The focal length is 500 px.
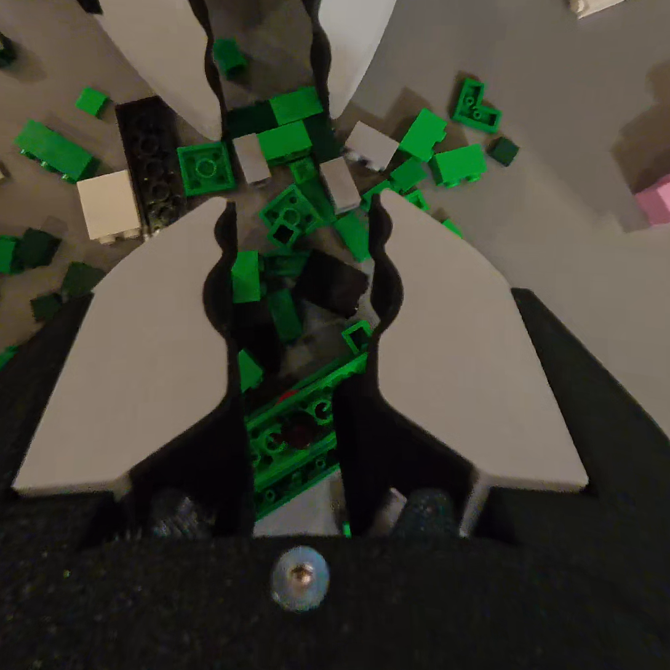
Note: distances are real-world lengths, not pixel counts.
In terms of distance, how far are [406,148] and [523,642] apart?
13.8cm

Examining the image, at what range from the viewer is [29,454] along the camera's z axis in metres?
0.068

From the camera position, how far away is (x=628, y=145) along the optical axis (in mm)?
173

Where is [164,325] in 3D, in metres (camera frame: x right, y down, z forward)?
(-0.030, -0.003, 0.085)

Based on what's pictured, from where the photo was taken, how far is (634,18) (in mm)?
169

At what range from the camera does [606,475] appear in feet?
0.229

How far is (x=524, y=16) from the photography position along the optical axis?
0.165 metres

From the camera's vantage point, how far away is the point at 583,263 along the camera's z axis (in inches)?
6.86

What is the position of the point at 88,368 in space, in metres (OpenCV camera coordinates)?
(-0.039, 0.004, 0.078)

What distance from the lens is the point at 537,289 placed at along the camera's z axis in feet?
0.568

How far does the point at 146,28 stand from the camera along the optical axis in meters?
0.107

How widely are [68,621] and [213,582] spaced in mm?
14

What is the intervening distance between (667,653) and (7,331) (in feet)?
0.560

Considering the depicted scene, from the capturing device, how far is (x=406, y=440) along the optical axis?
0.073 meters

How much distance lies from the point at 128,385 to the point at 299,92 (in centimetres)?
11.7

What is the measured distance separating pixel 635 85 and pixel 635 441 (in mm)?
160

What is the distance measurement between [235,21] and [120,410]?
14.6 cm

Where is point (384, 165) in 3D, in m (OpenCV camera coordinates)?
(0.016, -0.058, 0.156)
